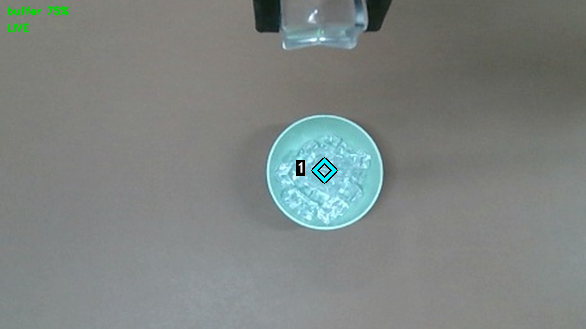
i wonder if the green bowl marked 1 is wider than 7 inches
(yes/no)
No
